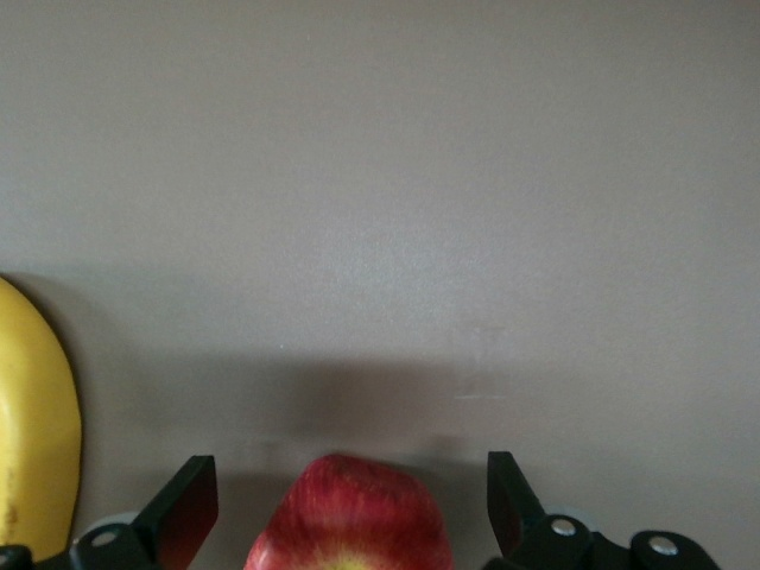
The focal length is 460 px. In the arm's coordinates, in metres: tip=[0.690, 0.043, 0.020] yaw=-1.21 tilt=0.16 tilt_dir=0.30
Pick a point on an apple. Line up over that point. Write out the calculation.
Apple: pixel (350, 523)
Spot straight below the gripper: (354, 464)
Error right in the image ~ 0.000 m
Error up in the image ~ -0.011 m
Image right, in the arm's axes = (cos(yaw), sin(yaw)) = (cos(-1.21), sin(-1.21)) = (0.353, -0.936)
Image up, in the arm's axes = (-sin(yaw), cos(yaw)) = (0.936, 0.353)
Move = error right * image right + error up * image up = 0.000 * (0.353, -0.936) + (-0.011) * (0.936, 0.353) = (-0.010, -0.004) m
Goal = tip + move = (0.690, 0.043) + (-0.010, -0.004) = (0.680, 0.039) m
Length of the move = sqrt((-0.010)**2 + (-0.004)**2) = 0.011 m
Lined up to begin with (within 0.02 m)? 0.011 < 0.02, so yes
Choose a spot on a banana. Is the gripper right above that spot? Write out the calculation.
Banana: pixel (36, 441)
Spot straight below the gripper: (354, 464)
Error right in the image ~ -0.114 m
Error up in the image ~ 0.011 m
Image right, in the arm's axes = (cos(yaw), sin(yaw)) = (cos(-1.21), sin(-1.21)) = (0.353, -0.936)
Image up, in the arm's axes = (-sin(yaw), cos(yaw)) = (0.936, 0.353)
Move = error right * image right + error up * image up = -0.114 * (0.353, -0.936) + 0.011 * (0.936, 0.353) = (-0.030, 0.111) m
Goal = tip + move = (0.690, 0.043) + (-0.030, 0.111) = (0.660, 0.154) m
Length of the move = sqrt((-0.030)**2 + 0.111**2) = 0.115 m
Lined up (within 0.02 m)? 0.115 >= 0.02, so no
